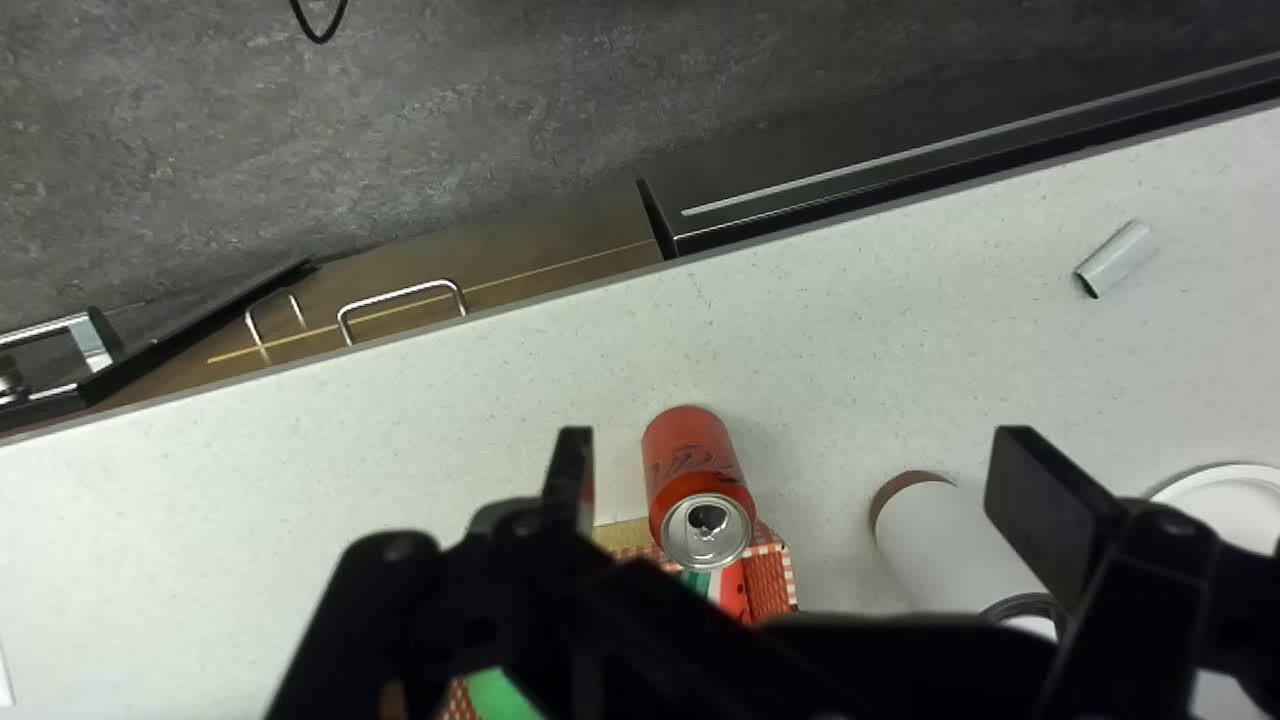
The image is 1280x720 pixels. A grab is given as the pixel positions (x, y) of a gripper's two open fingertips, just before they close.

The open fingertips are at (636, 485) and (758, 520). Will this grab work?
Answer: Yes

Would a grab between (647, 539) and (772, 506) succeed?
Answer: Yes

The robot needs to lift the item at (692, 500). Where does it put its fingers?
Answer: [[631, 513], [766, 486]]

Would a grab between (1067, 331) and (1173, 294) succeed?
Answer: No

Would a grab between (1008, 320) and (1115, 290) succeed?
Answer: No

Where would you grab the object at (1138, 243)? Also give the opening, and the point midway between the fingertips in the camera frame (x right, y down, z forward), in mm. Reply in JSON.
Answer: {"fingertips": [[1094, 229], [1135, 283]], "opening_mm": 53, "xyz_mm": [329, -73, 512]}

